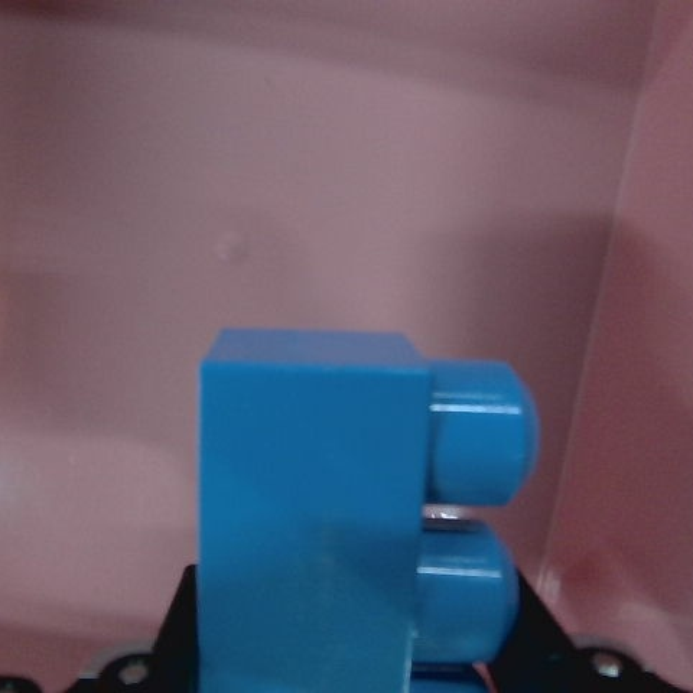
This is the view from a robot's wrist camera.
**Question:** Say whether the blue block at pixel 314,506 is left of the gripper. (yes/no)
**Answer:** Yes.

